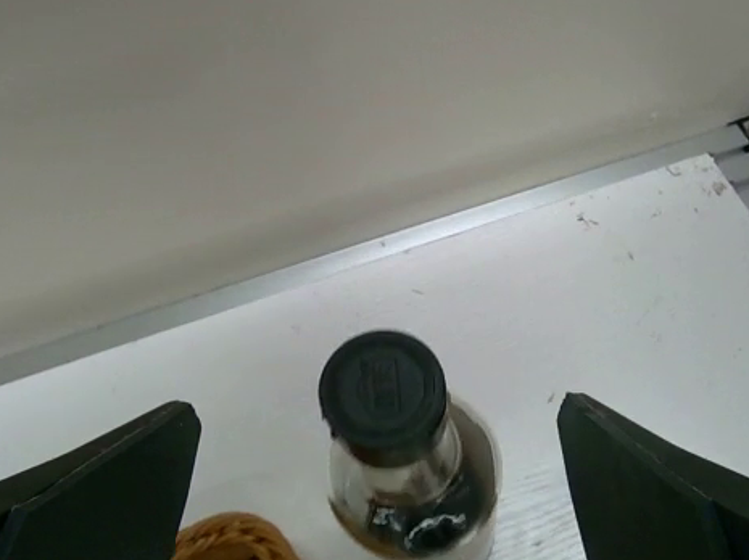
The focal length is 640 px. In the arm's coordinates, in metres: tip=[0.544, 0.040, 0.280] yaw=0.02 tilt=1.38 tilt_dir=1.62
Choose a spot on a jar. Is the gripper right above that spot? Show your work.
Jar: pixel (414, 461)
Where the gripper would land: (376, 412)
Gap right in the picture ~ 0.007 m
Gap up in the picture ~ -0.008 m
Picture right, in the arm's axes = (cos(yaw), sin(yaw)) = (cos(0.02), sin(0.02)) = (1.000, 0.020)
Picture up, in the arm's axes = (-sin(yaw), cos(yaw)) = (-0.020, 1.000)
Move = gap right * picture right + gap up * picture up = 0.007 * (1.000, 0.020) + (-0.008) * (-0.020, 1.000) = (0.007, -0.008) m
Goal = tip + move = (0.544, 0.040) + (0.007, -0.008) = (0.551, 0.032) m
Distance to move = sqrt(0.007**2 + (-0.008)**2) = 0.011 m
Lined up (within 0.02 m)? 0.011 < 0.02, so yes
